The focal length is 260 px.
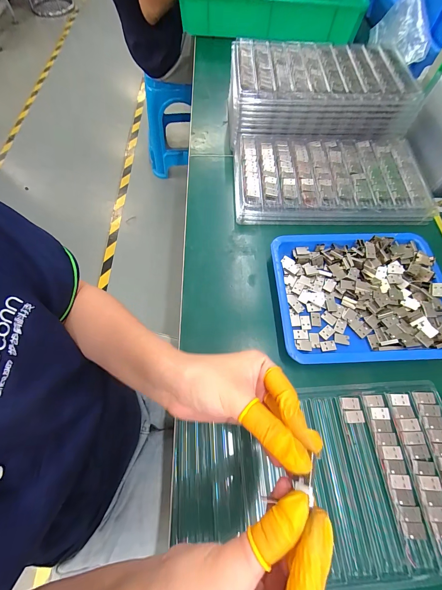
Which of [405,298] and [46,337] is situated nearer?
[46,337]

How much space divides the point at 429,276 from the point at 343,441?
23.1 cm

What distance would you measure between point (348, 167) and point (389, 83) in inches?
5.59

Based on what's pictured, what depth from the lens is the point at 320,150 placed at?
42.8 cm

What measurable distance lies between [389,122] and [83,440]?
25.14 inches

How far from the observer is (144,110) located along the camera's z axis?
5.800ft

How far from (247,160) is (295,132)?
0.357 feet

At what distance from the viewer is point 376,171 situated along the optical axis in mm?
412

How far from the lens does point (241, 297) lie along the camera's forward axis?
1.124 feet

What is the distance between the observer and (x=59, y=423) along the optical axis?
9.70 inches

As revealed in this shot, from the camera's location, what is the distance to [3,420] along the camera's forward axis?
0.196 m

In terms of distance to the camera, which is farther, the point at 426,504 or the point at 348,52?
the point at 348,52

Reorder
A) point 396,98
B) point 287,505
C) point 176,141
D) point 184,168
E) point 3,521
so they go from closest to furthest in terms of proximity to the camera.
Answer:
point 287,505 → point 3,521 → point 396,98 → point 184,168 → point 176,141

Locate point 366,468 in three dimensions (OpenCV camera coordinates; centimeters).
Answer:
(14.7, 17.5, 26.0)

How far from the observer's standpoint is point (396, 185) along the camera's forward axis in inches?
15.66

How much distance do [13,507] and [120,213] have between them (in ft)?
4.809

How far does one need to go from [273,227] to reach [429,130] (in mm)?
341

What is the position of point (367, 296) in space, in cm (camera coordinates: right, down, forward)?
(18.7, 0.1, 32.8)

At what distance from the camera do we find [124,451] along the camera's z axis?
0.395 metres

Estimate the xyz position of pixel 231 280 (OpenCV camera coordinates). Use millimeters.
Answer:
(14, -19, 351)

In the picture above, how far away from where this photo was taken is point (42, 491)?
9.01 inches

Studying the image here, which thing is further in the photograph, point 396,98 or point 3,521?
point 396,98

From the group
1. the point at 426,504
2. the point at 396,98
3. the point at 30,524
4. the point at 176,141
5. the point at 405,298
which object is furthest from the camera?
the point at 176,141
